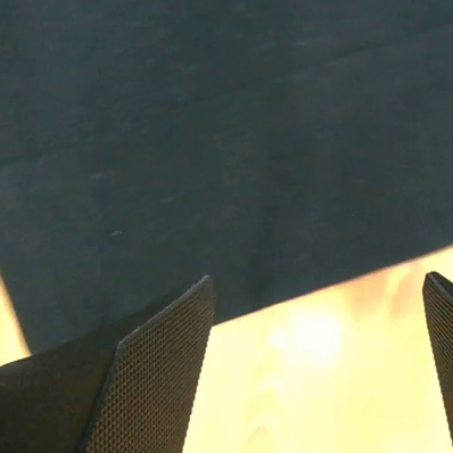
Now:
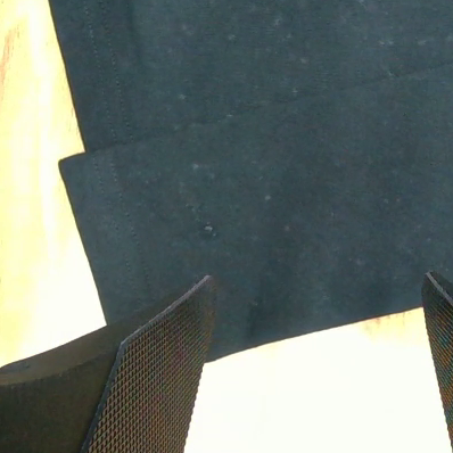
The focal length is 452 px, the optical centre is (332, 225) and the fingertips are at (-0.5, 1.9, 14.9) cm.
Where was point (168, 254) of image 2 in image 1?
[80, 261]
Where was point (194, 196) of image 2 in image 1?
[97, 205]
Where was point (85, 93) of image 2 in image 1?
out of view
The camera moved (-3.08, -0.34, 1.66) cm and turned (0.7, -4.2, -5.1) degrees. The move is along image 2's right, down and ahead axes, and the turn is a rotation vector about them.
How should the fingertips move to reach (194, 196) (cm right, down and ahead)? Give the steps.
Match in image 1: (97, 205)
Lens distortion: small
Without the rotation = (97, 205) rotated by (-0.7, 4.2, 5.1) degrees = (140, 192)
Parallax in x = 140 − 194 = -54 px
Pixels from centre = 140 − 332 = -192 px
Depth = (focal length × move right − pixels from centre × move ahead) ÷ parallax = (452 × (-3.08) − (-192) × 1.66) ÷ (-54) = (-1392.16 − (-318.72)) ÷ (-54) = -1073.44 ÷ (-54) = 19.9 cm
Right of the camera = (x − centre x) × depth ÷ focal length = (194 − 332) × 19.9 ÷ 452 = -6.1 cm
Down from the camera = (y − centre y) × depth ÷ focal length = (196 − 225) × 19.9 ÷ 452 = -1.3 cm
Offset = (right, down, depth) − fingertips = (-6.1, -1.3, 19.9) − (-0.5, 1.9, 14.9) = (-5.6, -3.2, 5.0) cm
If I closed now, would that point be between the fingertips? no
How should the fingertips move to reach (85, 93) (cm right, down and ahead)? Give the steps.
Match in image 1: out of view, so can't triangulate
Depth by eye ≈ 18.6 cm
Right of the camera ≈ -10.3 cm
Down from the camera ≈ -5.5 cm
Offset = (right, down, depth) − fingertips = (-10.3, -5.5, 18.6) − (-0.5, 1.9, 14.9) = (-9.8, -7.4, 3.7) cm
If I closed now, would that point be between the fingertips? no
